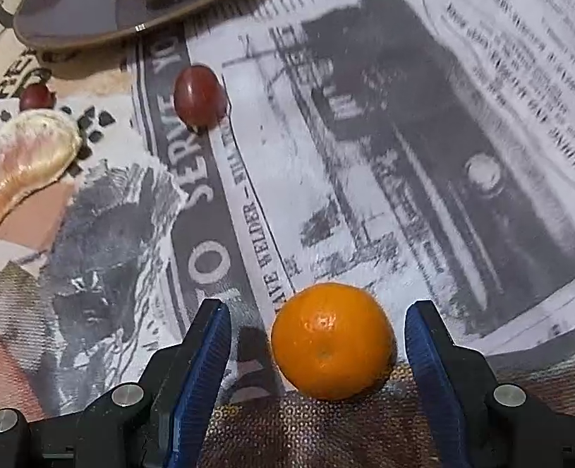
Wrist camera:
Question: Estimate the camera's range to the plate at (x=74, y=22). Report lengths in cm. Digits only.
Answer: 23.6

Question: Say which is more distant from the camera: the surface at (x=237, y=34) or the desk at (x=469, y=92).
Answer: surface at (x=237, y=34)

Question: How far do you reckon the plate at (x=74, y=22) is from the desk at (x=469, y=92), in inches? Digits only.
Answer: 9.5

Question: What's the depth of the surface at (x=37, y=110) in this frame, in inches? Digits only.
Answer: 7.2

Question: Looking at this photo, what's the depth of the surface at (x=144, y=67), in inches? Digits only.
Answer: 8.0

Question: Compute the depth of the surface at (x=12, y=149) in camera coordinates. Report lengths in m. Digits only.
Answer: 0.179

